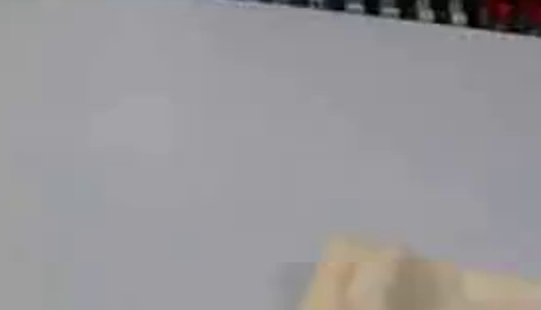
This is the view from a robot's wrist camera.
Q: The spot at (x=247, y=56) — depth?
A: 48.7 cm
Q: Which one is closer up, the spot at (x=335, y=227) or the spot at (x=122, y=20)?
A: The spot at (x=335, y=227)
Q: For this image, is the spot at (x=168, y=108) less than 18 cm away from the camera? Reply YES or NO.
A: NO
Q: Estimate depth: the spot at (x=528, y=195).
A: 33.8 cm
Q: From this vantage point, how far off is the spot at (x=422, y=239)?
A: 30.1 cm
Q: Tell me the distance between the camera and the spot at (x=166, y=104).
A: 41.6 cm
